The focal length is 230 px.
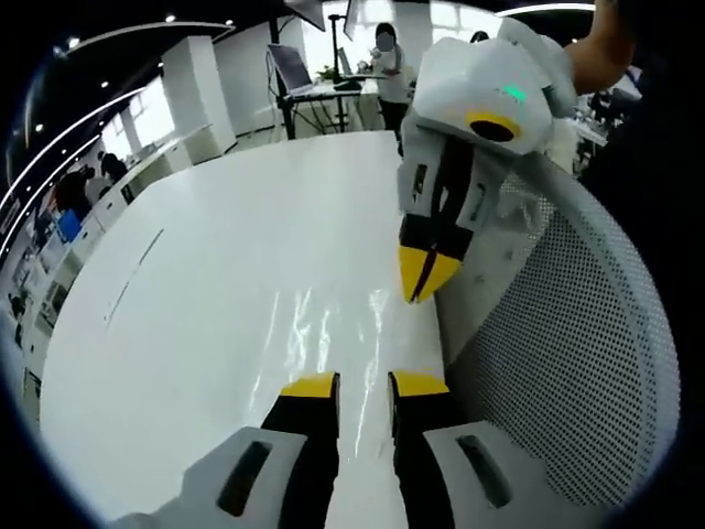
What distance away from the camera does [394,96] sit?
1.62 m

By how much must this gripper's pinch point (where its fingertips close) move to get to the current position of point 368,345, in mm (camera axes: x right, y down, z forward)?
(12, 27, 93)

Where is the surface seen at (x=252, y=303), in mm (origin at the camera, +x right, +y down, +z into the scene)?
(-129, 47, 261)

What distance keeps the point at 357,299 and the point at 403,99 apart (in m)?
2.08

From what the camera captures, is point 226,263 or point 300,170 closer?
point 226,263

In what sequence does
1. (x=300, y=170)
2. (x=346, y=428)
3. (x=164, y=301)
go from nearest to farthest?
(x=346, y=428)
(x=164, y=301)
(x=300, y=170)

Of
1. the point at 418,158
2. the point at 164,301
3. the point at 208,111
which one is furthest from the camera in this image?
the point at 208,111

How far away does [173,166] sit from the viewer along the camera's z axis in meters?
2.17

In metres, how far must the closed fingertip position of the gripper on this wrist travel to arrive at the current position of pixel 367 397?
0.09

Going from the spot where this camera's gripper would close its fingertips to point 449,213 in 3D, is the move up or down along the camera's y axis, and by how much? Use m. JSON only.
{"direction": "up", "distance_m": 0.086}

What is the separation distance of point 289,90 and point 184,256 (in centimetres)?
67.0

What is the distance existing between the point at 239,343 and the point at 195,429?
119 millimetres

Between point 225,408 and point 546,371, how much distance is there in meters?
0.29

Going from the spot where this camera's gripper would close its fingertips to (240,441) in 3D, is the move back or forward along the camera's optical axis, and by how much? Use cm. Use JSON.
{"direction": "back", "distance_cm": 7.7}

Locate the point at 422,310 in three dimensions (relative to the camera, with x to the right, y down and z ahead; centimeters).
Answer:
(6.7, 4.7, 23.7)

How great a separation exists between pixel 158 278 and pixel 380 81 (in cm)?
212.1

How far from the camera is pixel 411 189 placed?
0.15 metres

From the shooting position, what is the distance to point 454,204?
0.15m

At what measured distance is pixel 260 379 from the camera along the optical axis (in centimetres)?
19.7

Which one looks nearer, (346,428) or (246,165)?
(346,428)

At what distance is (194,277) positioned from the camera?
0.30 metres

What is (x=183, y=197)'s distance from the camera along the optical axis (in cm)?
53.0

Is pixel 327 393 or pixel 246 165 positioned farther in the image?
pixel 246 165

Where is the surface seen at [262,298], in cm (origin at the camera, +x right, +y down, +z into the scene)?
(-11.7, 4.0, 26.6)

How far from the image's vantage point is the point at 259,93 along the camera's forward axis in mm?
3396

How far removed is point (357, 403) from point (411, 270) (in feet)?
0.41

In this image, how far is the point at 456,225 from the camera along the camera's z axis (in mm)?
152
